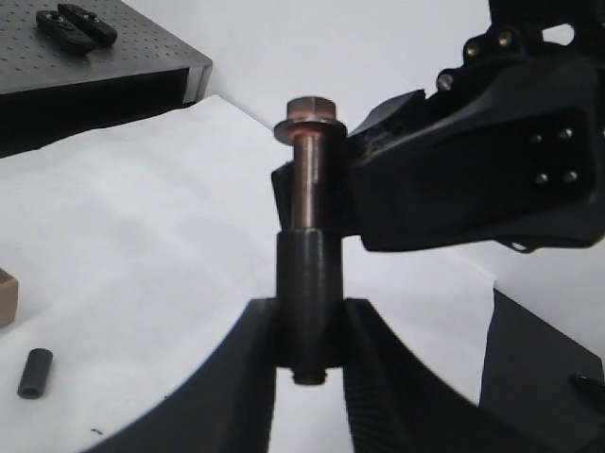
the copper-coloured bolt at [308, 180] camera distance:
12.3 cm
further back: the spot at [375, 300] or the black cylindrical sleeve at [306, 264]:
The spot at [375, 300]
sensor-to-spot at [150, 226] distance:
53.7 cm
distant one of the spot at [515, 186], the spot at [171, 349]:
The spot at [171, 349]
